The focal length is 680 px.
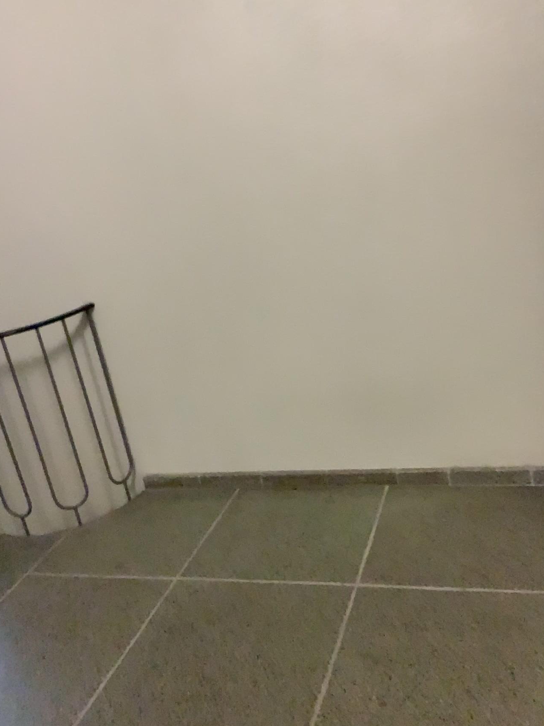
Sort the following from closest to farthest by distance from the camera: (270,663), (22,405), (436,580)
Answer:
(270,663)
(436,580)
(22,405)

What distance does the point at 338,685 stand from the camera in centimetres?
188

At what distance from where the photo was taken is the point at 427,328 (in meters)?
2.55

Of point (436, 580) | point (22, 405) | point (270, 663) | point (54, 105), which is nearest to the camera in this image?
point (270, 663)

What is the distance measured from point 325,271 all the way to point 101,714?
1.64 metres

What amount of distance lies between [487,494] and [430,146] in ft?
4.23

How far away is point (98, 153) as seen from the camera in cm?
274

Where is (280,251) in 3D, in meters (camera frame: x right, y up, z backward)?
(0.03, 0.43, -2.64)

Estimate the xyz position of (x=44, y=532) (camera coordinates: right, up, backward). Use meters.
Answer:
(-1.08, -0.80, -3.28)

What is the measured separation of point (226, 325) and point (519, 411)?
120 cm

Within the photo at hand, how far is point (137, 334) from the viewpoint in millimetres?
2999

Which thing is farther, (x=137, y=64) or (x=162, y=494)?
(x=162, y=494)

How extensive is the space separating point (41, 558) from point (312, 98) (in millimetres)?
2097

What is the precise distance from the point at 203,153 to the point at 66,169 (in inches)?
24.7

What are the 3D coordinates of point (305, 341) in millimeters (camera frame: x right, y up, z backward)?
(137, 87, -2743)

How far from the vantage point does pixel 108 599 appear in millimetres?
2464

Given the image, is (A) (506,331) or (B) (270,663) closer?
(B) (270,663)

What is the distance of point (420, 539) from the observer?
7.92 ft

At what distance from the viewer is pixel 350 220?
2.50 meters

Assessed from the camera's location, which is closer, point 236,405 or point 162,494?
point 236,405

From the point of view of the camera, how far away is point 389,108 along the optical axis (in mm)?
2312

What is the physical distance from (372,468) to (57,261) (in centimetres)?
163

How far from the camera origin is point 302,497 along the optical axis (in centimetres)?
285
